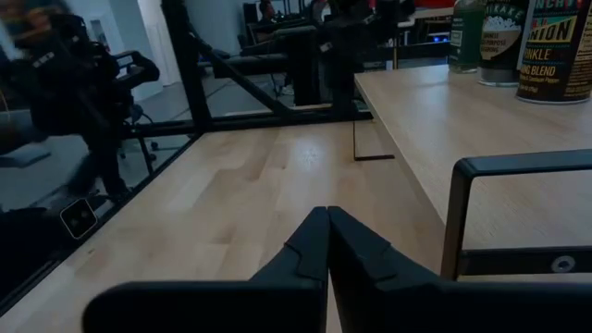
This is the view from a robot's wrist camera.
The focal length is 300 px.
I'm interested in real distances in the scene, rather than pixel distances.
Between the spot at pixel x=391, y=92 and the spot at pixel x=374, y=176, the distance is 16.9 cm.
In this image, the depth of the spot at pixel x=374, y=176 is roughly 47.4 cm.
The z-distance from the camera to the spot at pixel x=190, y=80 is 73.3 cm.
Taking depth into account, the spot at pixel x=190, y=80 and the spot at pixel x=2, y=182 are 41.1 cm apart.
The camera depth at the spot at pixel x=2, y=182 is 45.0 cm.
The distance between the lens and the spot at pixel x=234, y=249 is 35.1 cm.
The spot at pixel x=215, y=156 lies at roughly 62.4 cm from the camera.
The z-distance from the camera to the spot at pixel x=548, y=141 is 18.8 cm.
